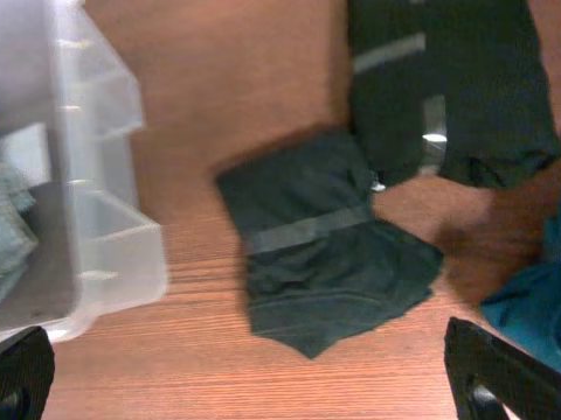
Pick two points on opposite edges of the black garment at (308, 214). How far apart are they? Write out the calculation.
True size ≈ 14.6 cm
Edge pixels: (279, 152), (364, 331)
Size in pixels = √((364 − 279)² + (331 − 152)²) = 198 px
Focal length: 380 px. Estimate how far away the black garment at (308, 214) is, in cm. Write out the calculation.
Depth = focal length × true size ÷ size in pixels = 380 × 14.6 ÷ 198 = 28.0 cm
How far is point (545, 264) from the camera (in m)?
0.242
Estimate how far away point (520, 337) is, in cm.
22.9
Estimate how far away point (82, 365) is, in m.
0.349
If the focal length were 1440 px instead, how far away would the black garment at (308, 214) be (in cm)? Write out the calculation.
Depth = focal length × true size ÷ size in pixels = 1440 × 14.6 ÷ 198 = 106.2 cm
